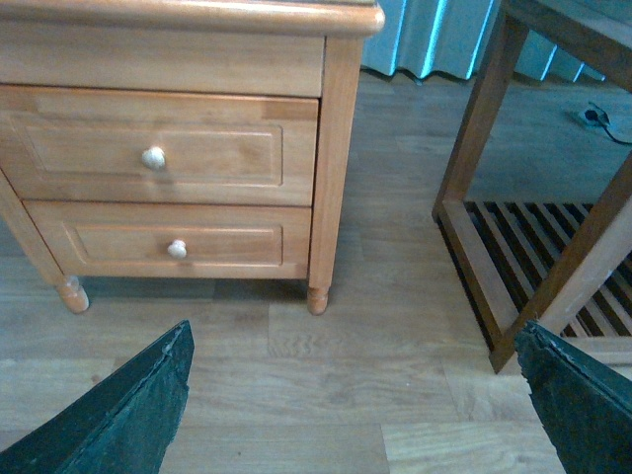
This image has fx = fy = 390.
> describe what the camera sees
A wooden chest of drawers with round knobs stands on a wood-look floor beside a wooden piece with a slatted lower shelf, with two dark gripper fingers at the bottom corners.
> What is the distance between the camera and the spot at pixel (539, 20)? In mm, please. Tell me briefly.
The spot at pixel (539, 20) sits 536 mm from the camera.
> How much more distant from the viewpoint is the dark wooden slatted rack at (533, 226) than the drawer at (158, 147)? In mm, please. Answer in a sentence.
The depth of the dark wooden slatted rack at (533, 226) minus the depth of the drawer at (158, 147) comes out to 383 mm.
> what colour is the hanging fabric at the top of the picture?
Teal blue
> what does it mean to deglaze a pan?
Loosening the browned bits with liquid
> Could you work out the distance between the spot at pixel (211, 234) and the spot at pixel (477, 270)? In mm, please. Answer in a sentence.
Measured in 3D, the distance from the spot at pixel (211, 234) to the spot at pixel (477, 270) is 477 mm.
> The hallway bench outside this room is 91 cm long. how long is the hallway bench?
The hallway bench is 91 cm long.
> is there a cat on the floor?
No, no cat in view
> How much is the distance from the drawer at (158, 147) to the dark wooden slatted rack at (533, 226)? In mm, please. Answer in a sentence.
The 3D distance between the drawer at (158, 147) and the dark wooden slatted rack at (533, 226) comes to 751 mm.
